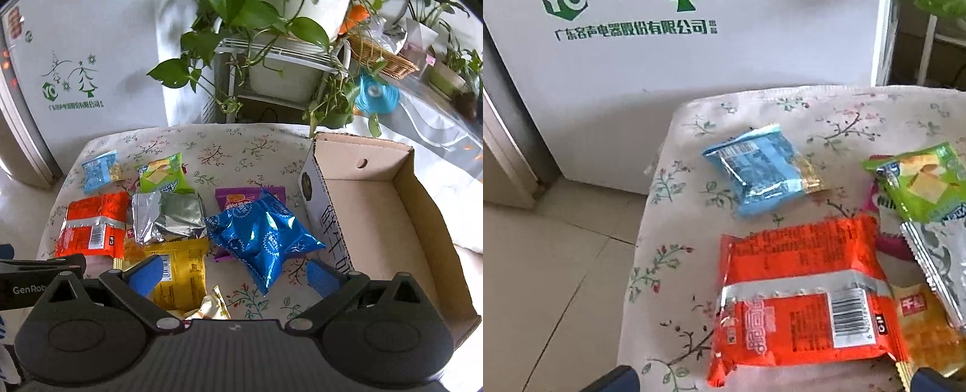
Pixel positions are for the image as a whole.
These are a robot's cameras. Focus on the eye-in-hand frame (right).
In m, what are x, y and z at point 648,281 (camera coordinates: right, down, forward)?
(-0.048, 0.052, 0.257)

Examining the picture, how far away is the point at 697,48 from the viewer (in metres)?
0.407

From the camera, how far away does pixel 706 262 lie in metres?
0.259

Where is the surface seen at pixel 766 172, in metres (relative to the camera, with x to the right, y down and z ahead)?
(0.028, -0.016, 0.281)

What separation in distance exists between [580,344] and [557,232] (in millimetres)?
219

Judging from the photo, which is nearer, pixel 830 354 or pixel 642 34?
pixel 830 354

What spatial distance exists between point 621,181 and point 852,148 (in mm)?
432

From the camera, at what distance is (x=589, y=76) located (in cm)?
49.4

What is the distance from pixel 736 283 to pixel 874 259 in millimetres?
78

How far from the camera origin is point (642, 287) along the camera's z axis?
0.255 meters

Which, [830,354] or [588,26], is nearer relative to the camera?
[830,354]

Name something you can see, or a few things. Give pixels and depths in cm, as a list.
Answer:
- white fridge [669,6]: 37.7 cm
- big orange pack [803,298]: 20.1 cm
- light blue pack [758,168]: 28.4 cm

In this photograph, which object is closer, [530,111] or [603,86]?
[603,86]

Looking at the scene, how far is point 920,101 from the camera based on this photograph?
35.5cm

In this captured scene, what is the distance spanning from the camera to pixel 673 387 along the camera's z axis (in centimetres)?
20.6

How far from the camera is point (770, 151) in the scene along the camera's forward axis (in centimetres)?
30.0

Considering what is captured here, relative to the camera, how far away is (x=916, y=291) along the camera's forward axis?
0.669ft

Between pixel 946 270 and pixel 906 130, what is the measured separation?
0.563 ft
